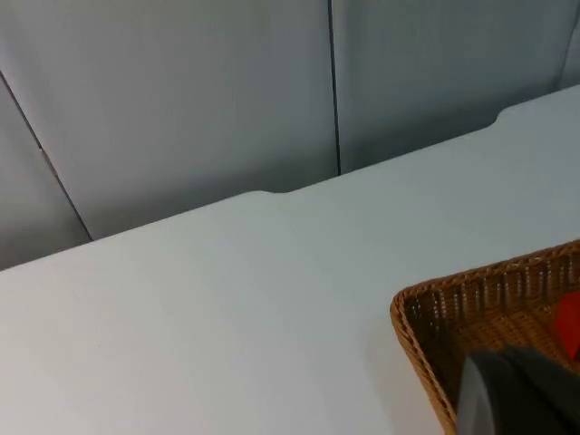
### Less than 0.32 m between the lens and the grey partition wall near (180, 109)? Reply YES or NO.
NO

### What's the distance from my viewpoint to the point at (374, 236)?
0.728 m

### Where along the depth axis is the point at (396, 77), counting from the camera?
0.807 m

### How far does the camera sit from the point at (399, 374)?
0.578 m

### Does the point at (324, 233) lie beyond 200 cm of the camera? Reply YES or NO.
NO

